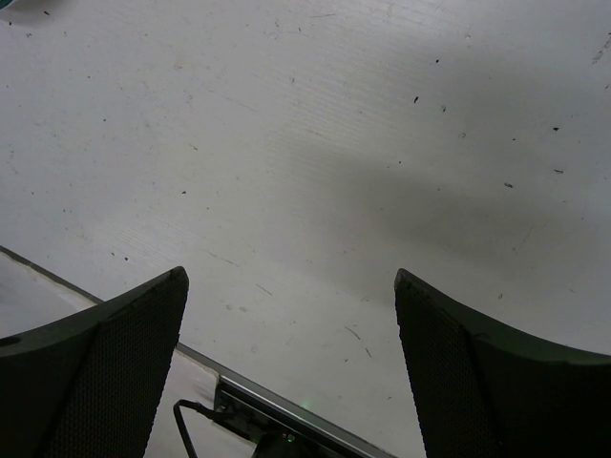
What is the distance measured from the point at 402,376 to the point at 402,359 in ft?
0.07

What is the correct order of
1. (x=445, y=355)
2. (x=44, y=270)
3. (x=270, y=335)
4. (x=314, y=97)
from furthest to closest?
1. (x=44, y=270)
2. (x=270, y=335)
3. (x=314, y=97)
4. (x=445, y=355)

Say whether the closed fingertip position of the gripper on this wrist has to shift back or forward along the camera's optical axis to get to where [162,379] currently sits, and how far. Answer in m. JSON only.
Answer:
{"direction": "back", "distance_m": 0.024}

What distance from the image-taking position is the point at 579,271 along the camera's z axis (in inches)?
7.83

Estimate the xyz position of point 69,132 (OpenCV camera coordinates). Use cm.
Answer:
(-19.3, -8.4, 30.2)

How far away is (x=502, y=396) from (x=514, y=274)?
6.76 inches

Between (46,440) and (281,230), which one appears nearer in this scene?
(46,440)

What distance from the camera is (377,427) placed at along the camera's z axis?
0.36m

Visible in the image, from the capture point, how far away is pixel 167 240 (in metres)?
0.33

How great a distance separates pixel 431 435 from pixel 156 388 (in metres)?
0.09

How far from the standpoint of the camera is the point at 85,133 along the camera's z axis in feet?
0.97

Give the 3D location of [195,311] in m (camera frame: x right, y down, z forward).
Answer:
(-0.110, 0.076, 0.371)

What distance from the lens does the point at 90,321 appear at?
9.1 cm

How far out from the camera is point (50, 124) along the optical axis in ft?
1.00

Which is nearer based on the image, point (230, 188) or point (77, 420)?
point (77, 420)

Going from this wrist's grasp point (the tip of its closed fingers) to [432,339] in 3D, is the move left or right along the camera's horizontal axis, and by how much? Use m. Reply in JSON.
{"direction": "right", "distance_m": 0.041}

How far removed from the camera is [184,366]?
43.4cm

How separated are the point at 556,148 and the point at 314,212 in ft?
0.45

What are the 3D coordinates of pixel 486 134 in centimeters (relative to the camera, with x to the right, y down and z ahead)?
(8.8, -4.9, 18.2)

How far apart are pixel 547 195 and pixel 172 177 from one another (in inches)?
9.61

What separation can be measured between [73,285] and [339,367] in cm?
33.9

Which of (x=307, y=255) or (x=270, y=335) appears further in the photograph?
(x=270, y=335)

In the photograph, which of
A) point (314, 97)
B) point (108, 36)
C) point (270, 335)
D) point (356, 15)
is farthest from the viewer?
point (270, 335)

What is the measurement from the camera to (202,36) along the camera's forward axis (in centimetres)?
21.3

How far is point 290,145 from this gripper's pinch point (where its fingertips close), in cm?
10.6

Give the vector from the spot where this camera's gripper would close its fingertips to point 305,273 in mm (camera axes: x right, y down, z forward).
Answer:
(6, 12, 132)

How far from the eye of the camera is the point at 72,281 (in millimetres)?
445
